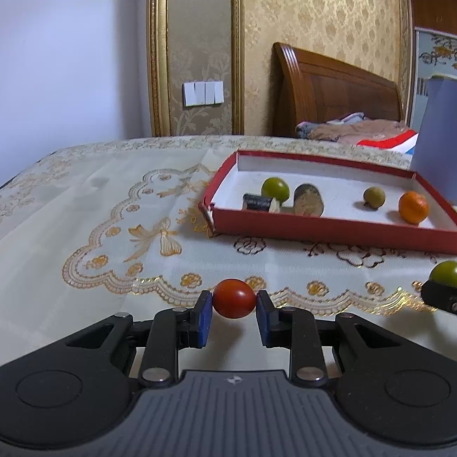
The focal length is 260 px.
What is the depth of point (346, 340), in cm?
7.8
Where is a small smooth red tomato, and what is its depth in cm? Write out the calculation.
Pixel: (234, 298)
Opposite edges: (234, 278), (234, 319)
Size in pixels = 319 - 278 = 41 px
True size ~ 2.4 cm
Depth = focal length * true size / size in pixels = 260 * 2.4 / 41 = 15.2 cm
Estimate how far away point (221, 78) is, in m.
0.925
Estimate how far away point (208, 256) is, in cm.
24.7
